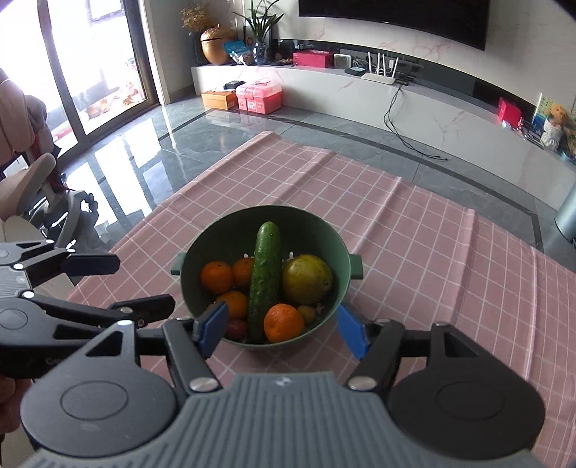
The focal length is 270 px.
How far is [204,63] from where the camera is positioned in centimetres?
193.1

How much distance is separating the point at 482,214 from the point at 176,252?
1.276 meters

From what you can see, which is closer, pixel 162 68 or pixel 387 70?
pixel 387 70

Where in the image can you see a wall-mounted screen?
(396, 18)

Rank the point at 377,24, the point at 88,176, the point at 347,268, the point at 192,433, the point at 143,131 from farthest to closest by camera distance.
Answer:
the point at 143,131 → the point at 88,176 → the point at 377,24 → the point at 347,268 → the point at 192,433

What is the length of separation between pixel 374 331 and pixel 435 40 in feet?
5.977

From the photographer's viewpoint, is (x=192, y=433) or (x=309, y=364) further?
(x=309, y=364)

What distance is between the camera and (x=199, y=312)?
288mm

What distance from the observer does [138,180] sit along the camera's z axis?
4.443 feet

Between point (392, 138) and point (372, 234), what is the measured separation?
50.87 inches

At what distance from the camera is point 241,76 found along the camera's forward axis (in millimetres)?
1791

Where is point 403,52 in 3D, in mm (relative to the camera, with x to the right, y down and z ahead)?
(751, -1213, 1279)

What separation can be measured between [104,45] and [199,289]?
2.516 metres

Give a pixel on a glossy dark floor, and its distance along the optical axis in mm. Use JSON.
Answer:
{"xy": [187, 136], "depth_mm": 1624}

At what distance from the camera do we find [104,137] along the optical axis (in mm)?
1857

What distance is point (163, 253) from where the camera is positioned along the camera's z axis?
1.412ft

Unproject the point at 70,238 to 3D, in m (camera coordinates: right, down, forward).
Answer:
(-0.999, -0.022, 0.965)

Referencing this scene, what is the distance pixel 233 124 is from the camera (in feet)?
5.475

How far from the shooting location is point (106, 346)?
67 mm
